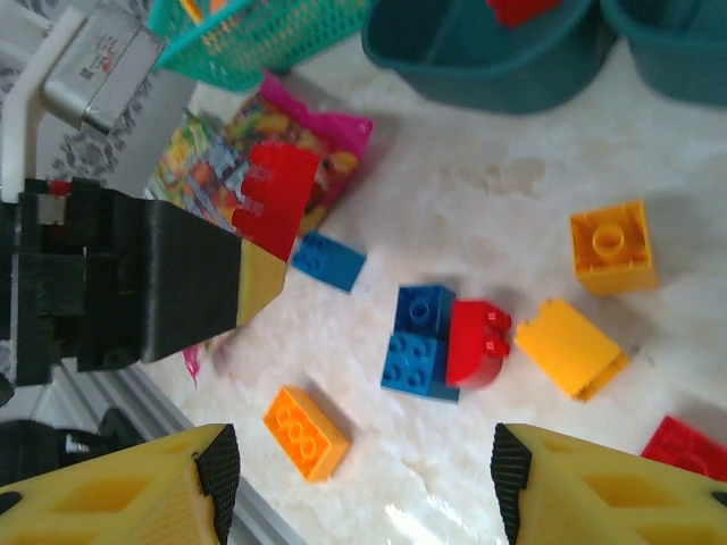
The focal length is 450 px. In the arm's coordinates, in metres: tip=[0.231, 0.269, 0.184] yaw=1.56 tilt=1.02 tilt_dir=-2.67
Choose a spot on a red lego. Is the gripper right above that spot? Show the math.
Red lego: at (478, 345)
Spot straight below the gripper: (576, 456)
Error right in the image: about -0.032 m
Error up in the image: about 0.055 m
Image right, in the arm's axes = (cos(yaw), sin(yaw)) = (cos(1.56), sin(1.56)) = (0.011, 1.000)
Image up, in the arm's axes = (-sin(yaw), cos(yaw)) = (-1.000, 0.011)
Move = error right * image right + error up * image up = -0.032 * (0.011, 1.000) + 0.055 * (-1.000, 0.011) = (-0.055, -0.031) m
Goal = tip + move = (0.231, 0.269) + (-0.055, -0.031) = (0.176, 0.238) m
Length of the move = sqrt((-0.055)^2 + (-0.031)^2) = 0.063 m
Lined up (within 0.02 m)? 0.063 >= 0.02, so no
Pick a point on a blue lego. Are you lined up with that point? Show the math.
Blue lego: at (329, 261)
Spot straight below the gripper: (576, 456)
Error right in the image: about -0.132 m
Error up in the image: about 0.130 m
Image right, in the arm's axes = (cos(yaw), sin(yaw)) = (cos(1.56), sin(1.56)) = (0.011, 1.000)
Image up, in the arm's axes = (-sin(yaw), cos(yaw)) = (-1.000, 0.011)
Move = error right * image right + error up * image up = -0.132 * (0.011, 1.000) + 0.130 * (-1.000, 0.011) = (-0.131, -0.131) m
Goal = tip + move = (0.231, 0.269) + (-0.131, -0.131) = (0.100, 0.138) m
Length of the move = sqrt((-0.131)^2 + (-0.131)^2) = 0.185 m
Lined up (within 0.02 m)? 0.185 >= 0.02, so no
